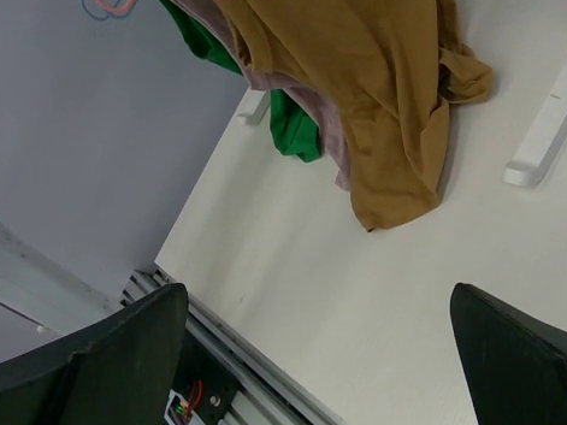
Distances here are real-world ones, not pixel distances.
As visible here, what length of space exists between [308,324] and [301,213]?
16.2 cm

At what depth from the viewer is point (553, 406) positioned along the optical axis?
0.258 feet

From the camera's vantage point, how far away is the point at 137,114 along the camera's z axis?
85.7 centimetres

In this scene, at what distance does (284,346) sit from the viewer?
0.584 meters

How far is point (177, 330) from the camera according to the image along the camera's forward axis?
140 mm

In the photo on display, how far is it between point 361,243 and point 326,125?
0.632ft

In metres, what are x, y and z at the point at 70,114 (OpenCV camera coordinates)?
(-0.344, -0.157, 0.796)

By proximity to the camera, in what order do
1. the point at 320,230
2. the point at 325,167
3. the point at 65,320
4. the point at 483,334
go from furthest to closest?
the point at 325,167 → the point at 320,230 → the point at 65,320 → the point at 483,334

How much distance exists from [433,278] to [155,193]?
60.0 centimetres

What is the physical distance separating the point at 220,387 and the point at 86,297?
0.207 meters

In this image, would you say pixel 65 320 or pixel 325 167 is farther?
pixel 325 167

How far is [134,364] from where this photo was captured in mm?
108

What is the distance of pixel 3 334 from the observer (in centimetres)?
82.3

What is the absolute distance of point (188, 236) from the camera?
0.848 m

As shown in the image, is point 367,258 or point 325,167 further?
point 325,167

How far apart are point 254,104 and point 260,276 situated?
1.063 ft

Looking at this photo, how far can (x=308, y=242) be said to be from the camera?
2.058ft

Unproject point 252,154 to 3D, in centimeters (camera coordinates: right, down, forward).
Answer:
(-5.2, -9.7, 80.9)

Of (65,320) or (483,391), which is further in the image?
(65,320)

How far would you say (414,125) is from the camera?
1.773ft

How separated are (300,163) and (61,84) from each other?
402 mm

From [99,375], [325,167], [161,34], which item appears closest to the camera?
[99,375]

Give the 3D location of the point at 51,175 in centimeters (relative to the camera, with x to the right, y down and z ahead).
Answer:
(-37.9, -6.0, 80.4)
